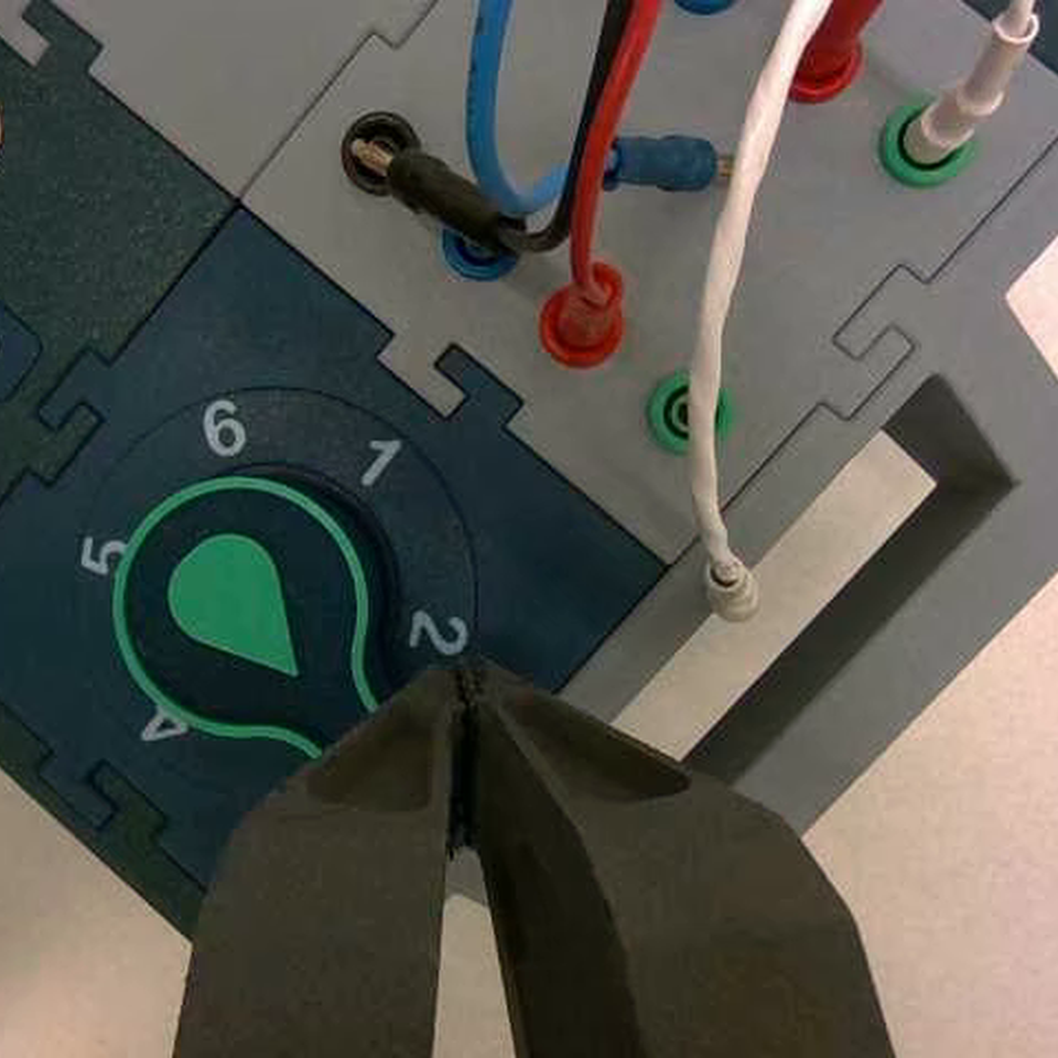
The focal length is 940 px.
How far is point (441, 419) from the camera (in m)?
0.162
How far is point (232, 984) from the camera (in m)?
0.069
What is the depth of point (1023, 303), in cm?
22.9
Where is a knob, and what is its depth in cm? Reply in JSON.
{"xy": [243, 611], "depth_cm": 14.9}
